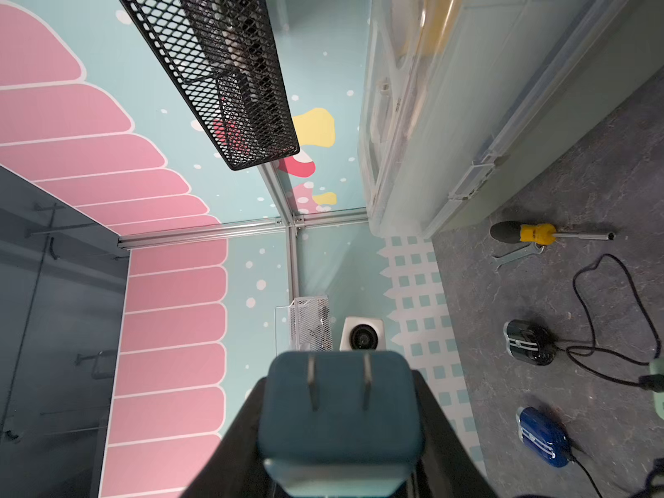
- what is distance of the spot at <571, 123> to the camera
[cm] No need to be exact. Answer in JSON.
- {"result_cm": 27}
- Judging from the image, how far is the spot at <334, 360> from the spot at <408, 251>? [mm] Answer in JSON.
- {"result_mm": 837}
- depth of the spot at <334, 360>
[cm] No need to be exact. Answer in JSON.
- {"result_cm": 8}
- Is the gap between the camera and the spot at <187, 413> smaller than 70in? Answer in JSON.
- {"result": true}
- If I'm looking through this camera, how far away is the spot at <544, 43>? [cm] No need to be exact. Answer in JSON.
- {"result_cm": 20}
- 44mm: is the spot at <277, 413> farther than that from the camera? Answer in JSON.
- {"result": true}
